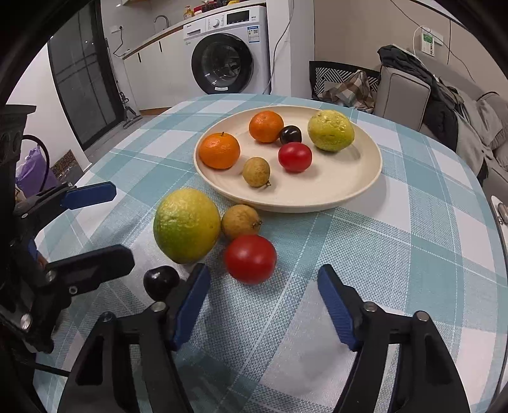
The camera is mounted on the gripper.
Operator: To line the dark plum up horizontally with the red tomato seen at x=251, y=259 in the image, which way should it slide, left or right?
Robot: Right.
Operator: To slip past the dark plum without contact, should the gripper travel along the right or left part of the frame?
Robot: Right.
